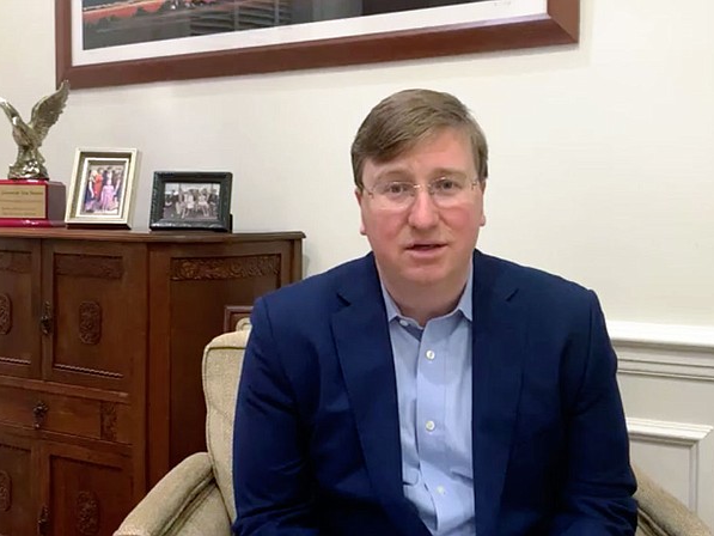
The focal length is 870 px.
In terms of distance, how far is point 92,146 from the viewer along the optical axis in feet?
8.87

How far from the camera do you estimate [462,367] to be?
143 cm

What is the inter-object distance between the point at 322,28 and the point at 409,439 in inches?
49.7

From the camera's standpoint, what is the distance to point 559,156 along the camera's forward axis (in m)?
2.03

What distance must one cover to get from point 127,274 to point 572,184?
1.05 m

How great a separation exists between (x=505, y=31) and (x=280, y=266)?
0.80m

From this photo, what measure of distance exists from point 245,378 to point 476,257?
45 centimetres

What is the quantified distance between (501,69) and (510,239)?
1.32 ft

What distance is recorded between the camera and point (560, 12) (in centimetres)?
198

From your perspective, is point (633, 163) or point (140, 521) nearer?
point (140, 521)

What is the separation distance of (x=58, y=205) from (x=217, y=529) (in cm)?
118

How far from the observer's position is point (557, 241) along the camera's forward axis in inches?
80.5

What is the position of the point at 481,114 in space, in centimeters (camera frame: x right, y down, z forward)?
(30, -37, 210)

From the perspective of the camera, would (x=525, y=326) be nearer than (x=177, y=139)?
Yes

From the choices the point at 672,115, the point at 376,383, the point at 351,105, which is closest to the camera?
the point at 376,383

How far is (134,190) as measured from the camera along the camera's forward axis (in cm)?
224

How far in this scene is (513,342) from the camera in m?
1.42

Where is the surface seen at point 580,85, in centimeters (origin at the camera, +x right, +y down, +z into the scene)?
(51, -41, 199)

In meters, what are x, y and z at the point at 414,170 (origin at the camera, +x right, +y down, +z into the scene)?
(0.09, -0.15, 1.33)

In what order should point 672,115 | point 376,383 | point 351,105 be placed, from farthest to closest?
point 351,105, point 672,115, point 376,383

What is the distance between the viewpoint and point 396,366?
1.43 m

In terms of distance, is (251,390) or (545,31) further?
(545,31)

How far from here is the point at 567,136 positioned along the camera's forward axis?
2015 millimetres
